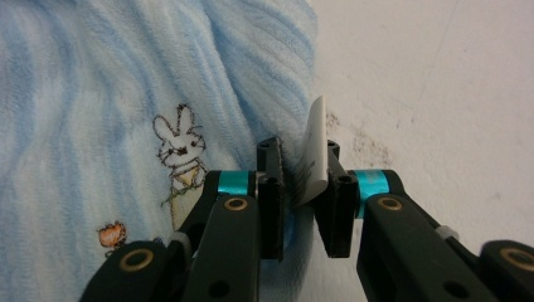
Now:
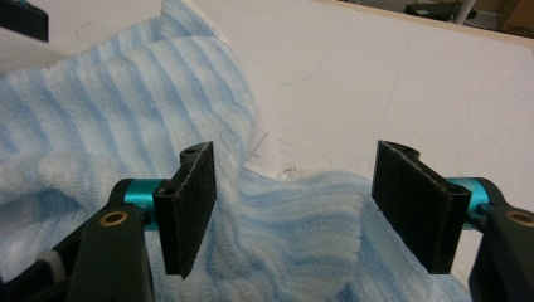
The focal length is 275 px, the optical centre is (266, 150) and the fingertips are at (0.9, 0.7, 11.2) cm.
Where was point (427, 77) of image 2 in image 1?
[493, 13]
